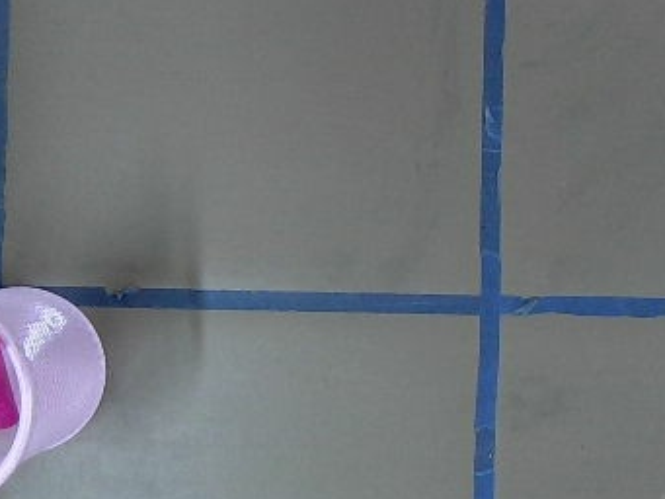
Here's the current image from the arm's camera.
Q: Depth of the point at (465, 285) from the viewer?
A: 44.6 centimetres
Q: How much distance lies between the point at (217, 242) and the point at (156, 147), point to point?
A: 5.6 centimetres
Q: Could you tell me how far apart the point at (574, 184) and the point at (472, 38) really are?
A: 8.8 centimetres
